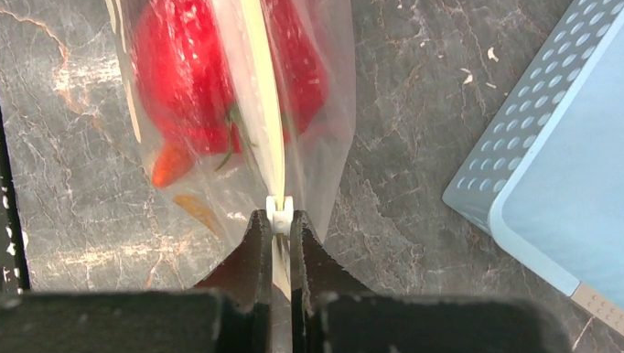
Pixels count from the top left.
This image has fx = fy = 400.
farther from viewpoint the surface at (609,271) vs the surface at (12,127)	surface at (609,271)
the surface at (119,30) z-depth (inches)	10
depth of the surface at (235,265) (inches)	4
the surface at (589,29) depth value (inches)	9
